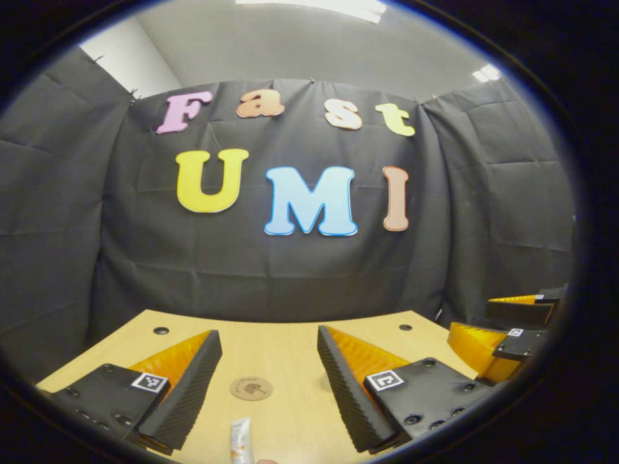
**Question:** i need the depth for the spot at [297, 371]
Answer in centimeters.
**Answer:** 42.7 cm.

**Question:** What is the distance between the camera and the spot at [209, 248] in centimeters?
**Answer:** 82.3 cm.

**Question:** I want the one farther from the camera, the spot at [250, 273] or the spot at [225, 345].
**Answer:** The spot at [250, 273].

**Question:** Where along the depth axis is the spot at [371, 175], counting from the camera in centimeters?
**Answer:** 100.1 cm.

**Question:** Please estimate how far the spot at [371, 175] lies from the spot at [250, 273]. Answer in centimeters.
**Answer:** 80.4 cm.

